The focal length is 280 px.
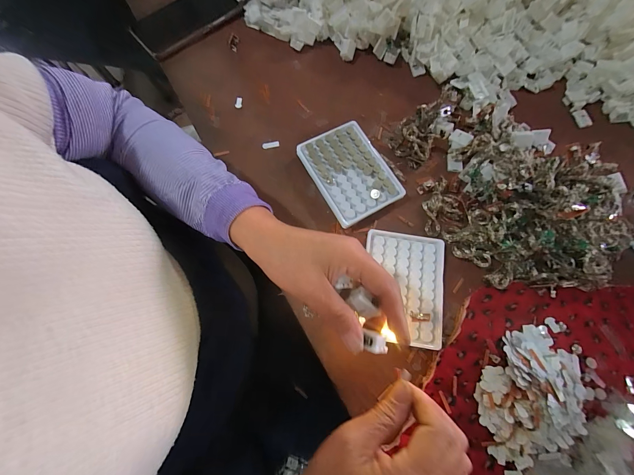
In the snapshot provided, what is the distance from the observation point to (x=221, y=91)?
0.42 meters

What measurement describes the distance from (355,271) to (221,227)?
0.13 m

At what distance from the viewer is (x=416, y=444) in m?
0.19

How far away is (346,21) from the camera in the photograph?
42.5 centimetres

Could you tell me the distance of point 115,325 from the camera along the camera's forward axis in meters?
0.20

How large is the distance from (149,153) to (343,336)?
256 mm

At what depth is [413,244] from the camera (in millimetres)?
350

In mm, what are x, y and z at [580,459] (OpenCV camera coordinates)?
(269, 226, 282)

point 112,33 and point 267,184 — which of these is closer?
point 267,184

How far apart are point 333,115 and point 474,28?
0.25 metres

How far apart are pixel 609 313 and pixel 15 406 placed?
1.781 ft

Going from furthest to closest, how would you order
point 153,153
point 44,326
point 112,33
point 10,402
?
point 112,33, point 153,153, point 44,326, point 10,402

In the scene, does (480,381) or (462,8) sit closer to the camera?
(480,381)

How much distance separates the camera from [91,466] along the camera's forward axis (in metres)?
0.16

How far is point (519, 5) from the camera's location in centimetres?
42.0

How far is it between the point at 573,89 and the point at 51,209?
0.67 m

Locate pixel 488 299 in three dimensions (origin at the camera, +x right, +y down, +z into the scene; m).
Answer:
(0.203, 0.073, 0.328)

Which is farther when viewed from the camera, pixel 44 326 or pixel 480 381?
pixel 480 381

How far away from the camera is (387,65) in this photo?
1.445 ft

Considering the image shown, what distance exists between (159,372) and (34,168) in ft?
0.56

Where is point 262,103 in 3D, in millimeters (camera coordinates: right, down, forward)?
(-81, -200, 412)

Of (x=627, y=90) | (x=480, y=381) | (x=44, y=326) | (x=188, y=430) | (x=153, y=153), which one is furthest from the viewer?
(x=627, y=90)

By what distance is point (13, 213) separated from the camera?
0.17 m
